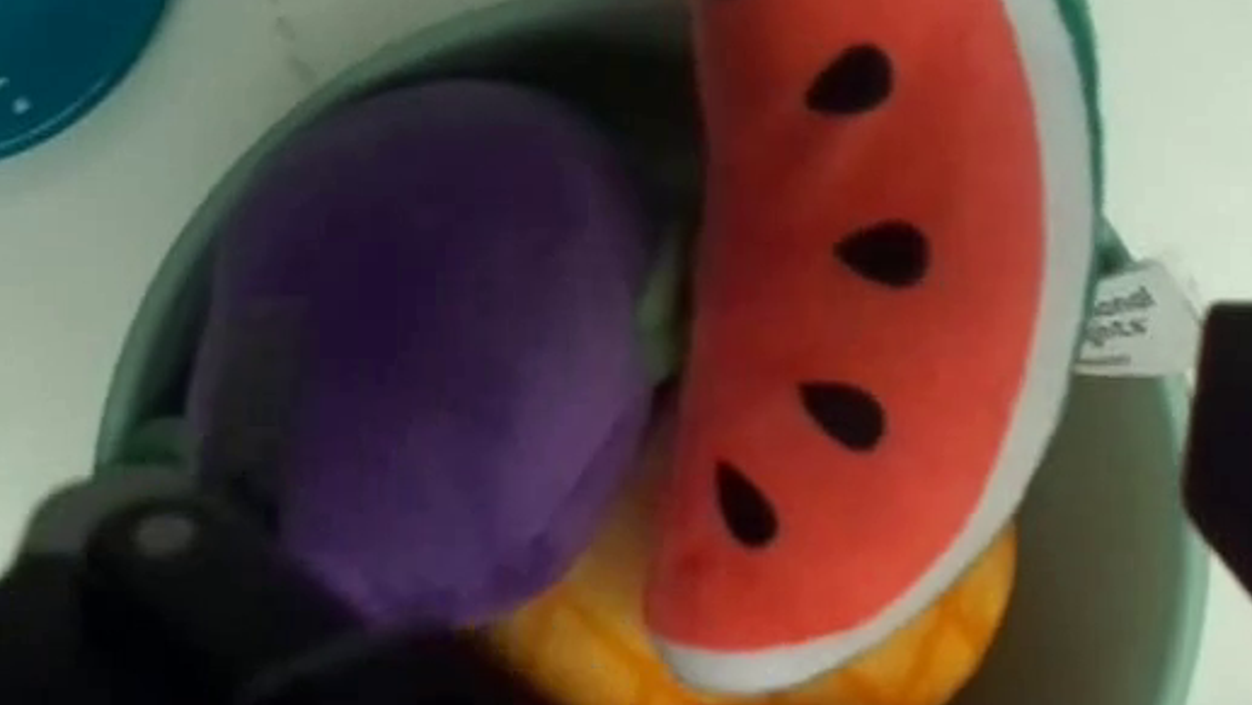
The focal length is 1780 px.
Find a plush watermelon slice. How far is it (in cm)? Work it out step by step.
Pixel: (897, 52)
Edge pixels: (706, 182), (1098, 174)
Size in the image = √((1098 - 706)² + (182 - 174)²) = 392 px
Real size ≈ 4.6 cm
Depth = focal length × real size / size in the image = 1780 × 4.6 / 392 = 20.9 cm
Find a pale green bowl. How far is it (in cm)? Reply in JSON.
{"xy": [1069, 698], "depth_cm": 28.4}
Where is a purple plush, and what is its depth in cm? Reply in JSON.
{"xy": [425, 383], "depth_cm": 22.7}
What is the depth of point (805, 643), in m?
0.221
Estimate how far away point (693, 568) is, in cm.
22.6
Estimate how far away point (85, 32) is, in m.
0.343
